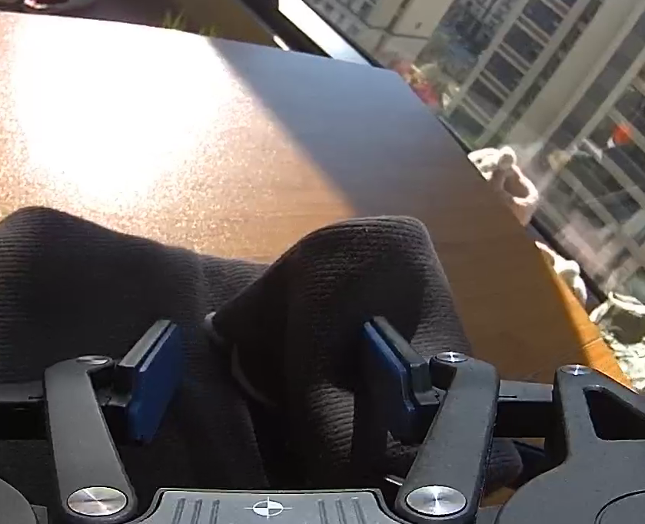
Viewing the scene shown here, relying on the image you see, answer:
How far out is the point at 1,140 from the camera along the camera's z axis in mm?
215

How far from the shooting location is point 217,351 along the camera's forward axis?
183mm

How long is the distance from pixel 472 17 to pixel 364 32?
0.882ft

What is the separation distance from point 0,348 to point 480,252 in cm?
27.0

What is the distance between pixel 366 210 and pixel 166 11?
52.33 inches

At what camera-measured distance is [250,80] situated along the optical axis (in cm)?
34.3

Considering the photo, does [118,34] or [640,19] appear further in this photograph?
[640,19]

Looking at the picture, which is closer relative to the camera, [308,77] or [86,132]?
[86,132]

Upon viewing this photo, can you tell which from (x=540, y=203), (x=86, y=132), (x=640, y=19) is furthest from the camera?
(x=540, y=203)

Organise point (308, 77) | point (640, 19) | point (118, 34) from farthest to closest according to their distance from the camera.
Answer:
point (640, 19) → point (308, 77) → point (118, 34)

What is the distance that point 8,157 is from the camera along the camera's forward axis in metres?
0.212

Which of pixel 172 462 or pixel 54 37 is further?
pixel 54 37

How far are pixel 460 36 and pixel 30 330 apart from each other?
1112 millimetres

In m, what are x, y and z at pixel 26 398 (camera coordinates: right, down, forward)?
(-0.051, 0.025, 0.090)

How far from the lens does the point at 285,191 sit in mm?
286

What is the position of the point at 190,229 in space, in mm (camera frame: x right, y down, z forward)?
(-55, -13, 237)

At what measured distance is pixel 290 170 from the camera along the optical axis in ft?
0.980

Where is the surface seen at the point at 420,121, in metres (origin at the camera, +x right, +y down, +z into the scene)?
(0.075, -0.105, 0.421)

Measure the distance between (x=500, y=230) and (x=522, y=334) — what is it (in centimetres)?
9.0

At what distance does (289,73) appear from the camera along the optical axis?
376mm

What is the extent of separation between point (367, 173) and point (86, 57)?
174 millimetres

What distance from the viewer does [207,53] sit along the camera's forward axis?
1.130 feet

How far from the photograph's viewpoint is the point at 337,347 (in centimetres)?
16.2
